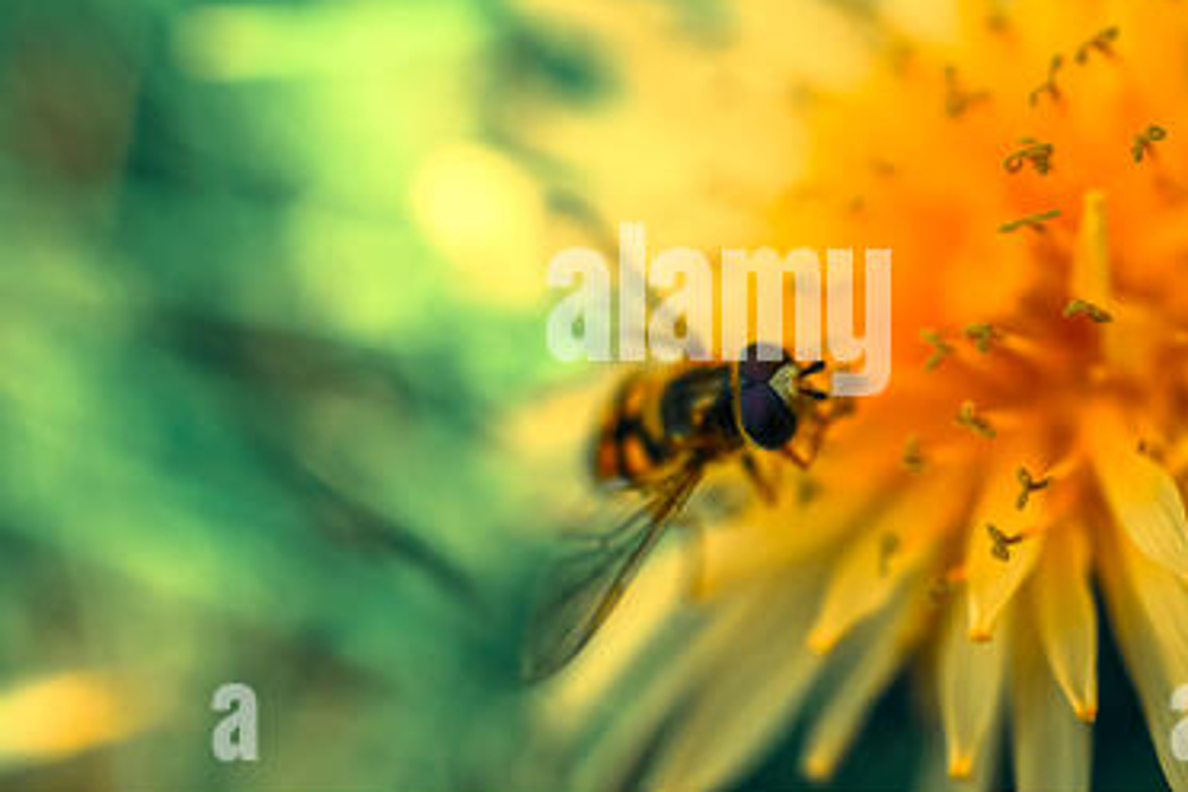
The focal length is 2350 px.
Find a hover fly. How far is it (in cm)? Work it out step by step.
Pixel: (669, 474)
Opposite edges: (525, 665), (780, 349)
Span in the image = √((780 - 525)² + (665 - 349)²) = 406 px
True span ≈ 1.1 cm
Distance from the camera = focal length · true span / span in the image = 2350 · 1.1 / 406 = 6.4 cm
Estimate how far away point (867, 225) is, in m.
0.065
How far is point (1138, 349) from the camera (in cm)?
6.0
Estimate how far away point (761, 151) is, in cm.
6.9
